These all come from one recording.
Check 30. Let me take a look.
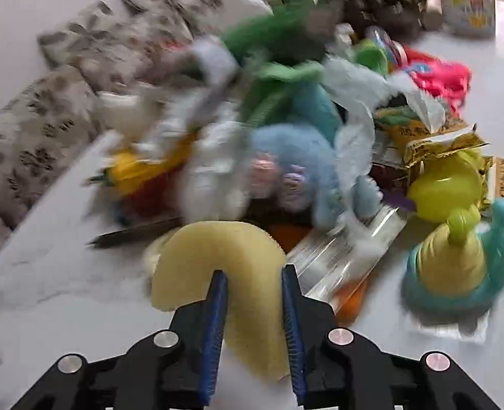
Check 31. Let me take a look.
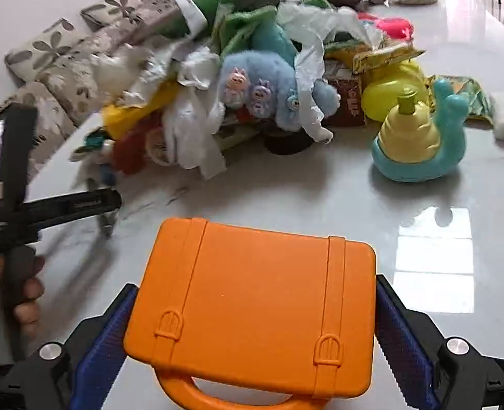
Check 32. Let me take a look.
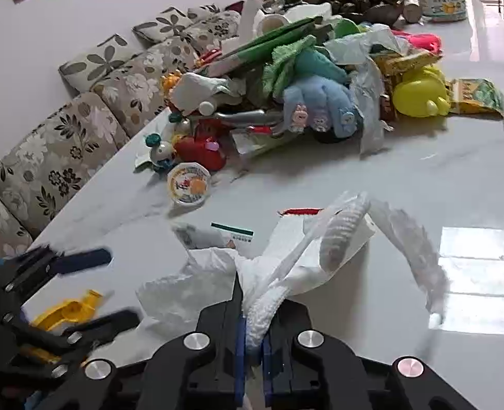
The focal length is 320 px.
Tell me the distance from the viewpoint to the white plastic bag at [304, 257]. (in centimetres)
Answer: 11.3 centimeters
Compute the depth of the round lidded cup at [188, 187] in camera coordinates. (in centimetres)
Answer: 33.5 centimeters
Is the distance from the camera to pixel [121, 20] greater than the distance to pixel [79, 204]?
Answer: yes
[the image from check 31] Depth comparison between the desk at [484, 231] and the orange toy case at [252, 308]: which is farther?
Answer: the desk
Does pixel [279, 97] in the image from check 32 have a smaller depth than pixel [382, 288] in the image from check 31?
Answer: no
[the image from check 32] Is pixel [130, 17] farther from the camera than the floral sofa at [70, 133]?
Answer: yes
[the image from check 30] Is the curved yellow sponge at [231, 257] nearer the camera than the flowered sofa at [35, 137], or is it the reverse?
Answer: the curved yellow sponge
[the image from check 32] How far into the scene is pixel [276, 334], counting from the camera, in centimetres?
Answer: 8.9 centimeters
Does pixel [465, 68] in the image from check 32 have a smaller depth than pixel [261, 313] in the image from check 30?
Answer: no
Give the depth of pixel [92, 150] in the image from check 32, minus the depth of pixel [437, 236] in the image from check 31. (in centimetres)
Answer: 130.6 centimeters
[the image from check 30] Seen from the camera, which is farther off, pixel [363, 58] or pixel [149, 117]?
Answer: pixel [149, 117]
